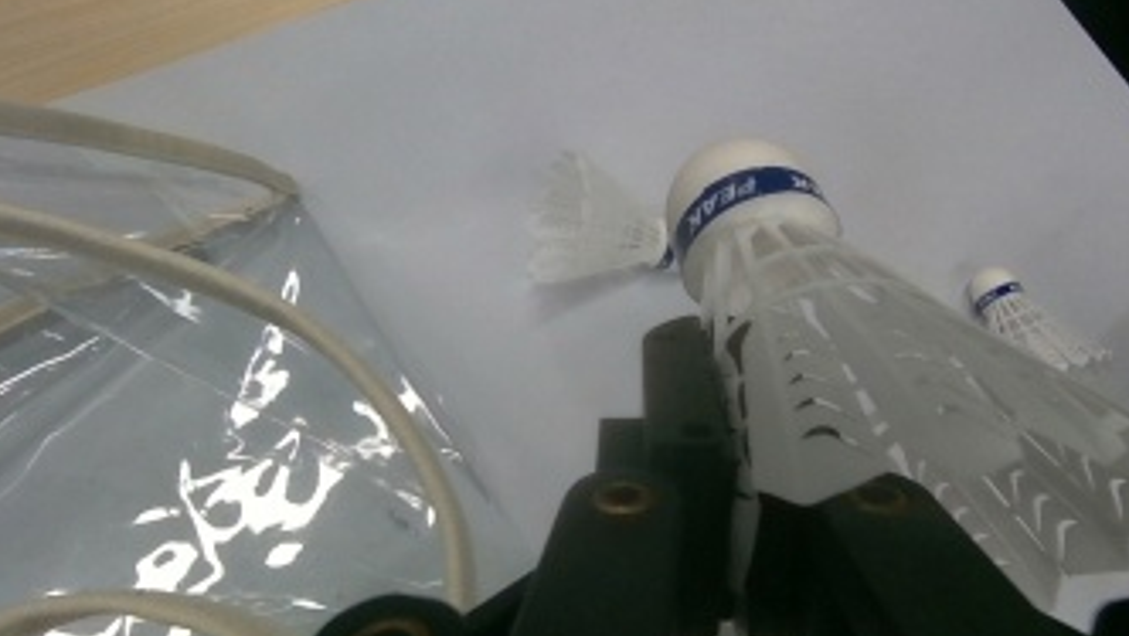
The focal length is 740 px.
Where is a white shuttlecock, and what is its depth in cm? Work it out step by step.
Pixel: (596, 232)
Edge pixels: (600, 171), (600, 273)
Size in the image = 273 − 171 = 102 px
Real size ≈ 4.6 cm
Distance = focal length × real size ÷ size in the image = 740 × 4.6 ÷ 102 = 33.4 cm
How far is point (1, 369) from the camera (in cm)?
28.6
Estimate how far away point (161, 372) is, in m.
0.304
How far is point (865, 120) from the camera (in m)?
0.446
